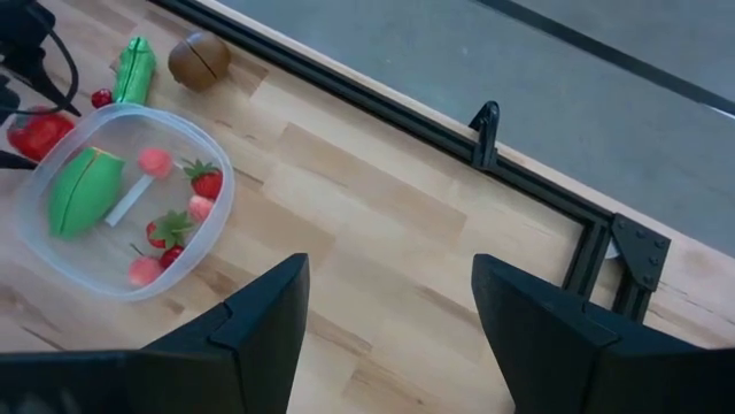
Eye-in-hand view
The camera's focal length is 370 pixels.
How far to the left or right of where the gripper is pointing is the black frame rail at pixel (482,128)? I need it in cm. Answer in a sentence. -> Taken left-right from the claw, the black frame rail at pixel (482,128) is located 11.3cm to the right.
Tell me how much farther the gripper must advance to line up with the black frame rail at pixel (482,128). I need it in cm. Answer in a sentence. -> The axial distance from the jaws to the black frame rail at pixel (482,128) is 30.6cm.
